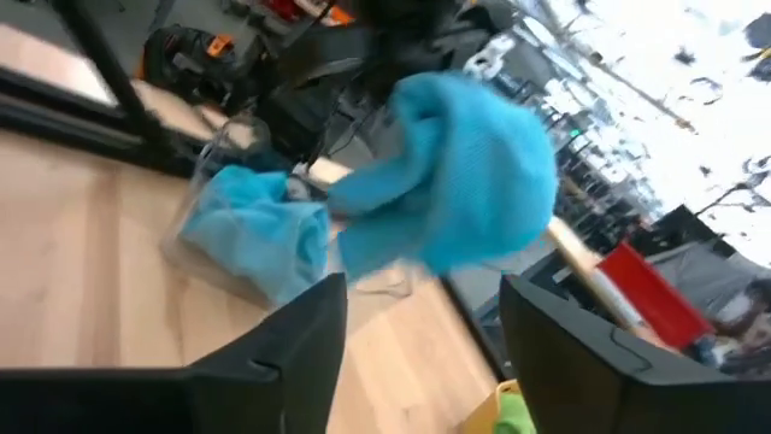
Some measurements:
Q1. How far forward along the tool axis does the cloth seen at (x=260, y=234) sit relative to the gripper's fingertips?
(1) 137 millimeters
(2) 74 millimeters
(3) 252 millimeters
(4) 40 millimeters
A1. 3

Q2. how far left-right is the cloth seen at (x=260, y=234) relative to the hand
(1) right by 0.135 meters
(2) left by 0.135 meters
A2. 2

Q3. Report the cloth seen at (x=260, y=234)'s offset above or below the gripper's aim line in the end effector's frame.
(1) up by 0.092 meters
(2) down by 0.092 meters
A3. 2

